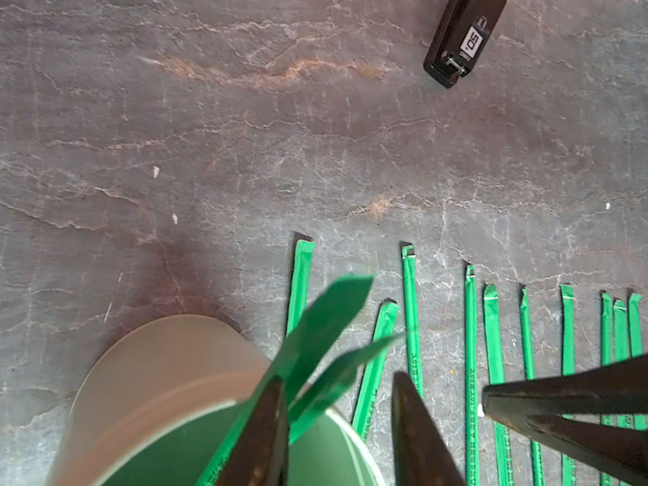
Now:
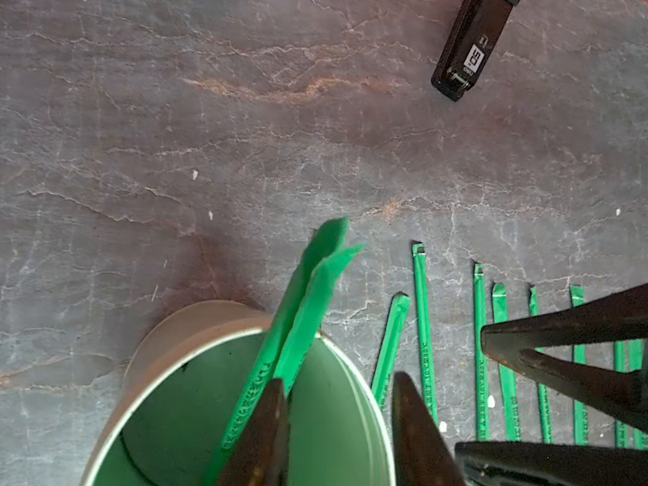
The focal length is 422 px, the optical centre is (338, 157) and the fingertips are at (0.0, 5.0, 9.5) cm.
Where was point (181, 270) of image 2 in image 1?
[139, 284]
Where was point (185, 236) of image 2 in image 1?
[144, 244]
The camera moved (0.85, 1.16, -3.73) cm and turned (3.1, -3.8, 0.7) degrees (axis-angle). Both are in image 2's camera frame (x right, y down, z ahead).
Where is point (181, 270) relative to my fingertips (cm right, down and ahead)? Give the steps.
Match in image 1: (139, 284)
Lens distortion: small
Corrected for the turn = (139, 284) rotated by (-3.1, 3.8, -0.7) degrees = (171, 308)
Shift in y = 308 - 270 = 38 px
Pixels from centre = 308 - 157 = 151 px
Depth = (focal length * move down - pixels from centre * move ahead) / shift = (422 * 1.16 - 151 * (-3.73)) / 38 = (489.52 - (-563.23)) / 38 = 1052.75 / 38 = 27.7 cm
Right of the camera ≈ -10.3 cm
Down from the camera ≈ 6.9 cm
Offset = (right, down, depth) - fingertips = (-10.3, 6.9, 27.7) - (0.0, 5.0, 9.5) = (-10.3, 1.9, 18.2) cm
Would closing now pinch that exact spot? no
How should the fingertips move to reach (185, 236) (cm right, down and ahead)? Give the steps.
Match in image 1: (144, 244)
Lens distortion: small
Corrected for the turn = (144, 244) rotated by (-3.1, 3.8, -0.7) degrees = (176, 268)
Shift in y = 268 - 236 = 32 px
Pixels from centre = 268 - 157 = 111 px
Depth = (focal length * move down - pixels from centre * move ahead) / shift = (422 * 1.16 - 111 * (-3.73)) / 32 = (489.52 - (-414.03)) / 32 = 903.55 / 32 = 28.2 cm
Right of the camera ≈ -10.2 cm
Down from the camera ≈ 4.9 cm
Offset = (right, down, depth) - fingertips = (-10.2, 4.9, 28.2) - (0.0, 5.0, 9.5) = (-10.2, -0.1, 18.7) cm
Would closing now pinch that exact spot? no
